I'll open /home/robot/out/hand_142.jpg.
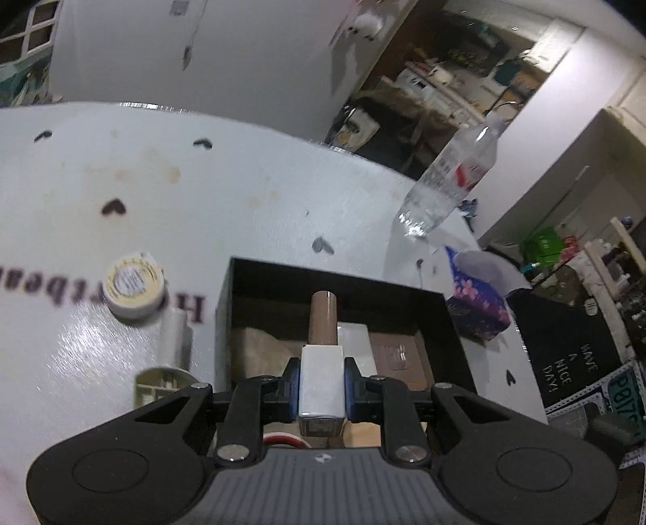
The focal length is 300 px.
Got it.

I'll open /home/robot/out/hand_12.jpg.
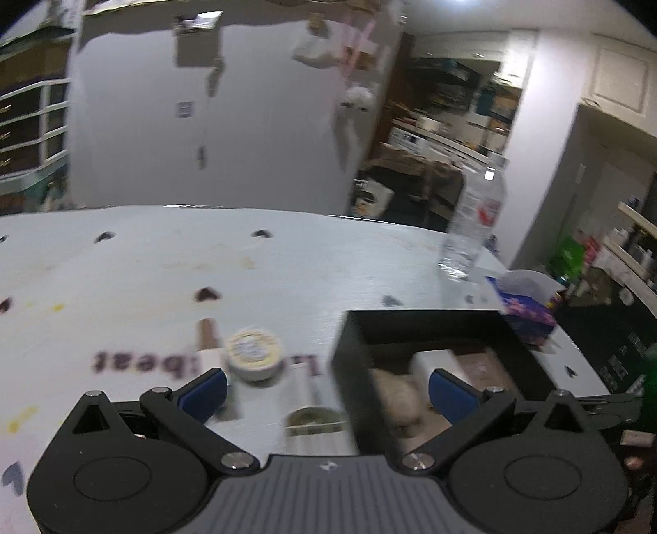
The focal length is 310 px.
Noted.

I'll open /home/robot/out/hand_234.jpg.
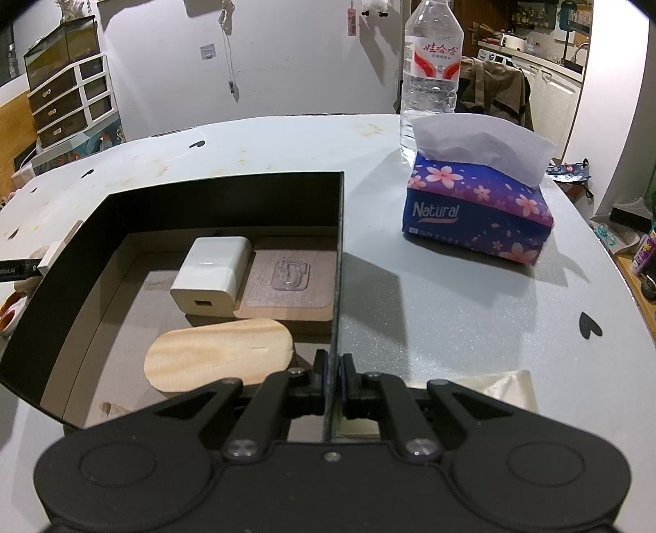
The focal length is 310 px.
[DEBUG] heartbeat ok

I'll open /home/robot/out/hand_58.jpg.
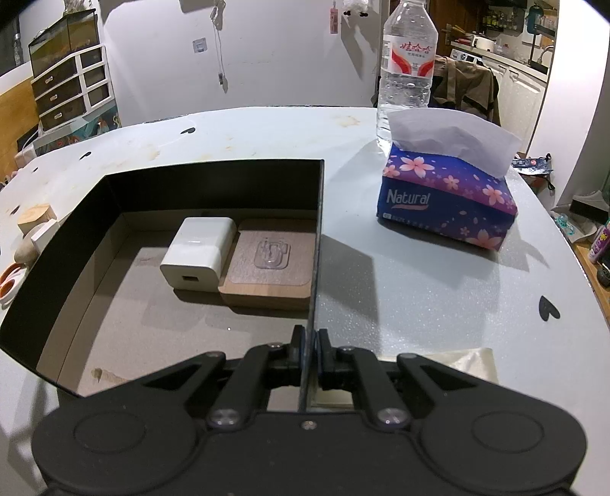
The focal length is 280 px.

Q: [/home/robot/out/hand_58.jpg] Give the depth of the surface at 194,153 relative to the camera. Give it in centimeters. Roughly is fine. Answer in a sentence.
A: From the lens, the surface at 194,153 is about 35 centimeters away.
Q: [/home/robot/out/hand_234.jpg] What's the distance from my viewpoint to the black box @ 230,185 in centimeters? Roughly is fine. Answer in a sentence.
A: The photo places the black box @ 230,185 at a depth of 19 centimeters.
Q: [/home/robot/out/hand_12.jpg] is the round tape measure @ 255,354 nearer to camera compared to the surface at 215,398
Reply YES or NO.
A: NO
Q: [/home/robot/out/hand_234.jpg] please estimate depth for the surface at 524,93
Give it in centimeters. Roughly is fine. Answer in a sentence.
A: Relative to the camera, the surface at 524,93 sits at a depth of 70 centimeters.
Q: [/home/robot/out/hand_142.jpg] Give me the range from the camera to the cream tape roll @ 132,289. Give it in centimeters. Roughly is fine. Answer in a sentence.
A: The cream tape roll @ 132,289 is at a depth of 19 centimeters.
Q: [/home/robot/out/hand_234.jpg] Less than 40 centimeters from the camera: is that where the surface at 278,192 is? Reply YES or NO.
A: YES
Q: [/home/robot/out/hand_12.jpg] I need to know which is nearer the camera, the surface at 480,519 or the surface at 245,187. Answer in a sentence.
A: When the surface at 480,519 and the surface at 245,187 are compared by distance to the camera, the closer is the surface at 480,519.
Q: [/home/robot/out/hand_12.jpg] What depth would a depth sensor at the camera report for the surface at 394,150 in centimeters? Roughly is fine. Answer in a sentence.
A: The range from the camera to the surface at 394,150 is 98 centimeters.
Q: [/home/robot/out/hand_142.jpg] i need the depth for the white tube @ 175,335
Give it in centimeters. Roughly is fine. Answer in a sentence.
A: From the lens, the white tube @ 175,335 is about 19 centimeters away.
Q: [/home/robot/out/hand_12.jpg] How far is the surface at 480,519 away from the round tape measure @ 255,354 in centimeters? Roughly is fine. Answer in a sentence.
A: The round tape measure @ 255,354 lies at a distance from the surface at 480,519 of about 24 centimeters.
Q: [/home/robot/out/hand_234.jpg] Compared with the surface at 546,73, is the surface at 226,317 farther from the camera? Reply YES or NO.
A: NO
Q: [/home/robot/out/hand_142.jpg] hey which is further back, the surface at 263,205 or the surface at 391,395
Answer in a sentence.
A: Of the surface at 263,205 and the surface at 391,395, the more distant from the viewpoint is the surface at 263,205.
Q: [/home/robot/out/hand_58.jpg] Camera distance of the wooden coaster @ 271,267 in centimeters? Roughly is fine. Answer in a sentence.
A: The depth of the wooden coaster @ 271,267 is 19 centimeters.
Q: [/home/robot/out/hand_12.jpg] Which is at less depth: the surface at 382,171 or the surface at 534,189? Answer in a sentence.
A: Between the surface at 382,171 and the surface at 534,189, the one that comes first in depth is the surface at 382,171.
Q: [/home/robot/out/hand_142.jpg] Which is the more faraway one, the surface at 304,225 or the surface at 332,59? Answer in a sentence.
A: Between the surface at 304,225 and the surface at 332,59, the one lying at greater depth is the surface at 332,59.
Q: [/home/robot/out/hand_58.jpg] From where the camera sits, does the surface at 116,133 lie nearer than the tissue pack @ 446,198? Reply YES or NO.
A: NO
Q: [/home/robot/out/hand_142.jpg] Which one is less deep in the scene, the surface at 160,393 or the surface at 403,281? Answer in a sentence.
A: Measured from the camera, the closer of the surface at 160,393 and the surface at 403,281 is the surface at 160,393.
